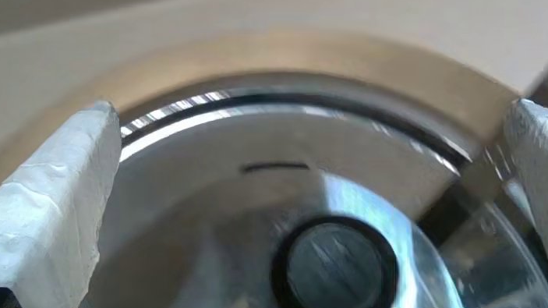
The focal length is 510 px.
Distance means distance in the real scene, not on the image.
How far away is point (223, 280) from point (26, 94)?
145 millimetres

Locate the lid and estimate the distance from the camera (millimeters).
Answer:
(207, 169), 219 millimeters

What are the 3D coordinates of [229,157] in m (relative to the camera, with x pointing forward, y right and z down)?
(0.222, -0.020, 0.002)

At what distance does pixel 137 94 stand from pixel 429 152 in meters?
0.135

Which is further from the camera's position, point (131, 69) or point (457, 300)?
point (131, 69)

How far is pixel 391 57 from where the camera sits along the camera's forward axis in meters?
0.248

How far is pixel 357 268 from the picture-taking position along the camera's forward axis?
18.0 cm

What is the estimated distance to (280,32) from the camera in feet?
0.851

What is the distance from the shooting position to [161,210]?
0.210 metres

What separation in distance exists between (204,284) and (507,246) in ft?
0.379

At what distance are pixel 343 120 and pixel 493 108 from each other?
69 mm

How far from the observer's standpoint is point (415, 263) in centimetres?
19.1

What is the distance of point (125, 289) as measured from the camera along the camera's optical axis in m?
0.192

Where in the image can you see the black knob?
(334, 278)

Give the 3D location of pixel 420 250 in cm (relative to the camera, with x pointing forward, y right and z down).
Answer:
(19.4, 5.6, 3.7)

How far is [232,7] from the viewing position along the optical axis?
11.01 inches

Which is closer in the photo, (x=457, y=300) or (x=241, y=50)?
(x=457, y=300)

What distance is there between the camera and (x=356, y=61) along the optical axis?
0.247 m
